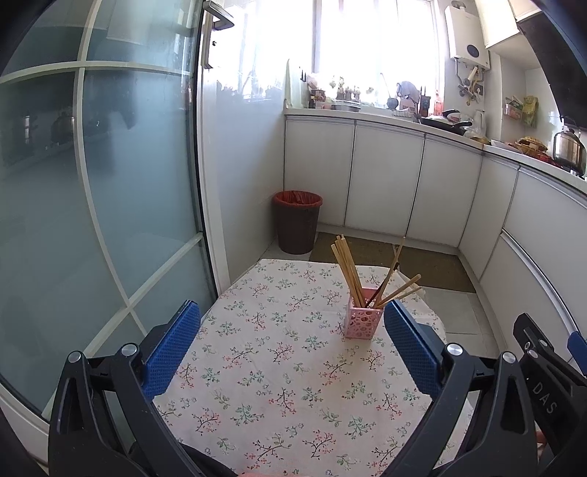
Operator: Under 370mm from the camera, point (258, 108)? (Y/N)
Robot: N
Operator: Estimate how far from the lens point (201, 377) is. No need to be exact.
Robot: roughly 364mm
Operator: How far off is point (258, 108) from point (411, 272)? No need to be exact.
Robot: roughly 1137mm
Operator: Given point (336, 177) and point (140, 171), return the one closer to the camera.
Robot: point (140, 171)
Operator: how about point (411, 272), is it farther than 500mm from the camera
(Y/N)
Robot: Y
